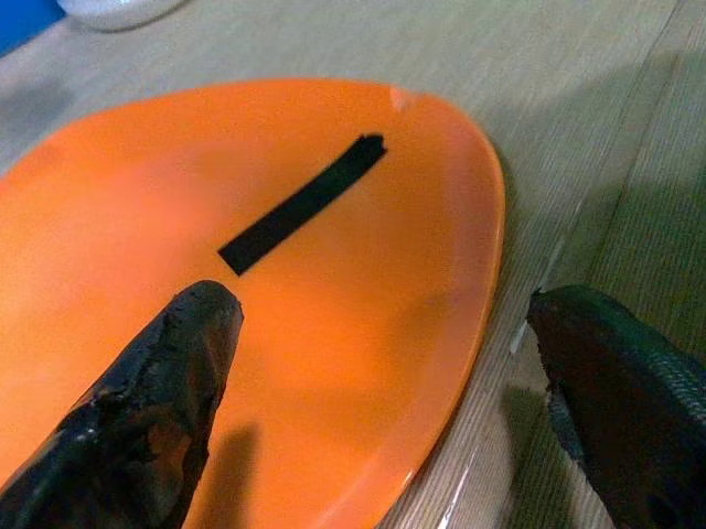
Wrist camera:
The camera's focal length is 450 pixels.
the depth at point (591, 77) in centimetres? 18.6
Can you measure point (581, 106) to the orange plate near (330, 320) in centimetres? 13.4
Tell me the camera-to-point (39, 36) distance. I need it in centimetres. 33.1
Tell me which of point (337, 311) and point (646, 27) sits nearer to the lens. point (337, 311)
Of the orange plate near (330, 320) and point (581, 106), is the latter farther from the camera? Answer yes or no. yes
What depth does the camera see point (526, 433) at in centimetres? 11.5
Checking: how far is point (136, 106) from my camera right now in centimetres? 22.6
